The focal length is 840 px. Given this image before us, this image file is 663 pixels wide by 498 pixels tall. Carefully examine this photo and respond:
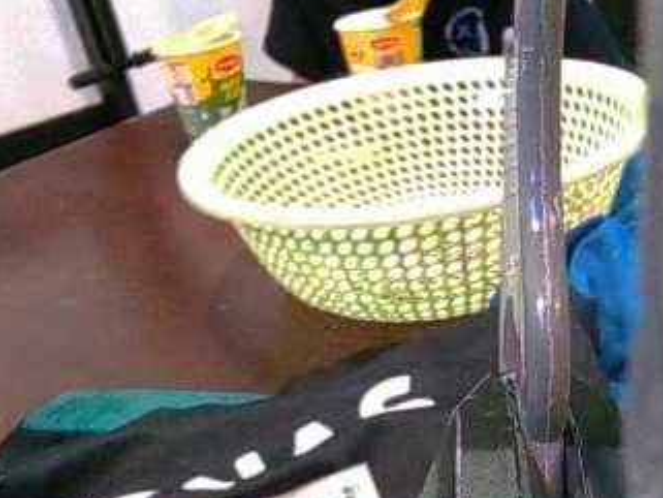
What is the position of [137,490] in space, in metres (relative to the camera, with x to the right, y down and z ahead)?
(-0.075, 0.095, 0.339)

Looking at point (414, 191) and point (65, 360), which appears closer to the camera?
point (65, 360)

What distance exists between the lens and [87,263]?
2.242 feet

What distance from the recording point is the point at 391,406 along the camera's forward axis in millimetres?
355

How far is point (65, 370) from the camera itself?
53.8 cm

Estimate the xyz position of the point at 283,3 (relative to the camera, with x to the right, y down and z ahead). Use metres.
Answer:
(-0.061, -0.338, 1.191)

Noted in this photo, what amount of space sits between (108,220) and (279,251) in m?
0.319

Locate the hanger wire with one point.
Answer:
[538,110]

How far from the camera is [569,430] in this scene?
8.4 cm

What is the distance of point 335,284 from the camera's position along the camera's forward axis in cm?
48.3

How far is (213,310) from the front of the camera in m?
0.572

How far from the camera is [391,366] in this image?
1.247 feet

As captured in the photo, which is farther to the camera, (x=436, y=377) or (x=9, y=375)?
(x=9, y=375)

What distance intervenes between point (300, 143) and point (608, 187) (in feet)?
0.873

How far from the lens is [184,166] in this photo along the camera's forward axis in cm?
53.9

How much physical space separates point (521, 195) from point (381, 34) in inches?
30.12

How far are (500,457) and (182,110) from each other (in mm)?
825

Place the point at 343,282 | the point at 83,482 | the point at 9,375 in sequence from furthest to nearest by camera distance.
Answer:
1. the point at 9,375
2. the point at 343,282
3. the point at 83,482
